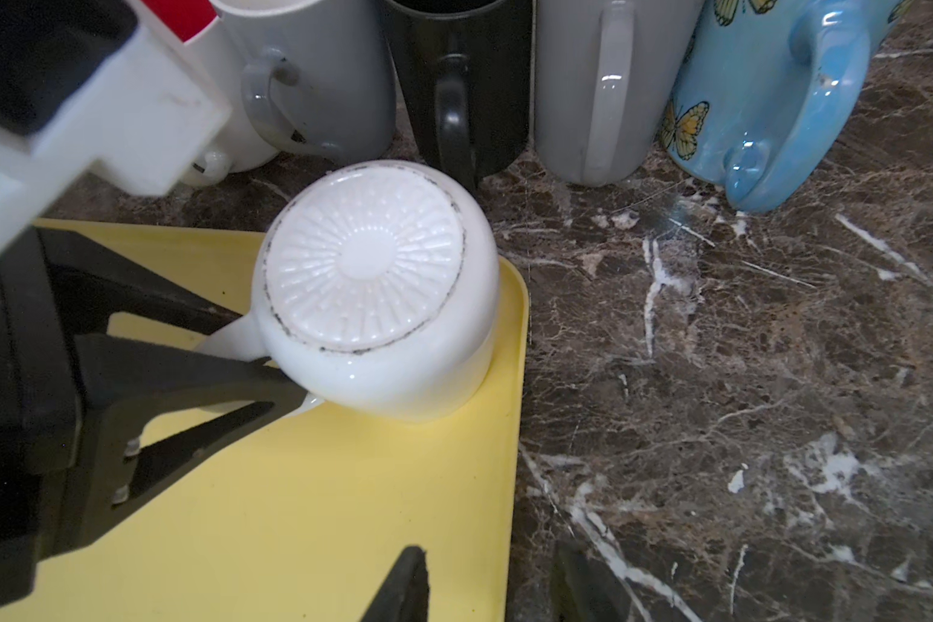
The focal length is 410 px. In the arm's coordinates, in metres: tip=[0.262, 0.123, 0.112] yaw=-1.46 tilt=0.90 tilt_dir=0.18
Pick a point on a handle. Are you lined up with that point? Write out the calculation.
Handle: at (831, 35)
Going straight down, the gripper lands at: (504, 548)
Error right in the picture ≈ 0.132 m
Error up in the picture ≈ 0.167 m
Picture right, in the arm's axes = (cos(yaw), sin(yaw)) = (cos(-1.46), sin(-1.46)) = (0.111, -0.994)
Picture up, in the arm's axes = (-sin(yaw), cos(yaw)) = (0.994, 0.111)
Move = error right × picture right + error up × picture up = 0.132 × (0.111, -0.994) + 0.167 × (0.994, 0.111) = (0.181, -0.113) m
Target = tip + move = (0.262, 0.123) + (0.181, -0.113) = (0.443, 0.010) m
Length of the move = √(0.181² + (-0.113)²) = 0.213 m
Lined up (within 0.02 m)? 0.213 ≥ 0.02, so no
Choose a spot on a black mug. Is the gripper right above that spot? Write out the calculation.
Black mug: at (456, 20)
Going straight down, the gripper lands at: (504, 548)
Error right in the picture ≈ -0.014 m
Error up in the picture ≈ 0.203 m
Picture right, in the arm's axes = (cos(yaw), sin(yaw)) = (cos(-1.46), sin(-1.46)) = (0.111, -0.994)
Picture up, in the arm's axes = (-sin(yaw), cos(yaw)) = (0.994, 0.111)
Move = error right × picture right + error up × picture up = -0.014 × (0.111, -0.994) + 0.203 × (0.994, 0.111) = (0.200, 0.036) m
Target = tip + move = (0.262, 0.123) + (0.200, 0.036) = (0.462, 0.159) m
Length of the move = √(0.200² + 0.036²) = 0.203 m
Lined up (within 0.02 m)? 0.203 ≥ 0.02, so no
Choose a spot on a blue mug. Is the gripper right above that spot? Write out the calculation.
Blue mug: at (790, 32)
Going straight down, the gripper lands at: (504, 548)
Error right in the picture ≈ 0.128 m
Error up in the picture ≈ 0.184 m
Picture right, in the arm's axes = (cos(yaw), sin(yaw)) = (cos(-1.46), sin(-1.46)) = (0.111, -0.994)
Picture up, in the arm's axes = (-sin(yaw), cos(yaw)) = (0.994, 0.111)
Move = error right × picture right + error up × picture up = 0.128 × (0.111, -0.994) + 0.184 × (0.994, 0.111) = (0.197, -0.107) m
Target = tip + move = (0.262, 0.123) + (0.197, -0.107) = (0.459, 0.016) m
Length of the move = √(0.197² + (-0.107)²) = 0.224 m
Lined up (within 0.02 m)? 0.224 ≥ 0.02, so no
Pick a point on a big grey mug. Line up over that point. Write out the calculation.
Big grey mug: at (613, 23)
Going straight down, the gripper lands at: (504, 548)
Error right in the picture ≈ 0.052 m
Error up in the picture ≈ 0.182 m
Picture right, in the arm's axes = (cos(yaw), sin(yaw)) = (cos(-1.46), sin(-1.46)) = (0.111, -0.994)
Picture up, in the arm's axes = (-sin(yaw), cos(yaw)) = (0.994, 0.111)
Move = error right × picture right + error up × picture up = 0.052 × (0.111, -0.994) + 0.182 × (0.994, 0.111) = (0.187, -0.031) m
Target = tip + move = (0.262, 0.123) + (0.187, -0.031) = (0.449, 0.092) m
Length of the move = √(0.187² + (-0.031)²) = 0.190 m
Lined up before moving (within 0.02 m)? 0.190 ≥ 0.02, so no
